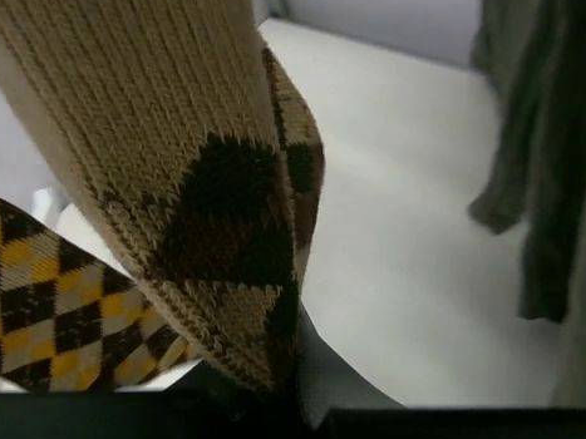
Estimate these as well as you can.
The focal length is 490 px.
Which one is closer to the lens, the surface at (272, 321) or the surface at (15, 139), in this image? the surface at (272, 321)
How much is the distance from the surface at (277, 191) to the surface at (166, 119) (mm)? 19 mm
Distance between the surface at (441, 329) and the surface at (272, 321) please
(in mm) 357 mm
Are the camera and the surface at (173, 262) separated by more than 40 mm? yes
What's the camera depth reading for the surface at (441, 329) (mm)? 401 mm
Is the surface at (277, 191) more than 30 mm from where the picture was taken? yes
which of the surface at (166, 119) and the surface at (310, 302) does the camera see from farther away the surface at (310, 302)
